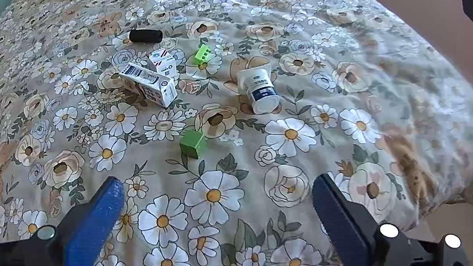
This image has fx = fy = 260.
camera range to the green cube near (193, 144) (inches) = 15.0
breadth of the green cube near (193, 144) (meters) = 0.041
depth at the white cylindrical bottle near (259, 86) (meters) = 0.413
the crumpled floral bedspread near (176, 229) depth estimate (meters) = 0.322
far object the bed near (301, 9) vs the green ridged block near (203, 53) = bed
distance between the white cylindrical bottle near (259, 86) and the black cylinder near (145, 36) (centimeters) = 34.2
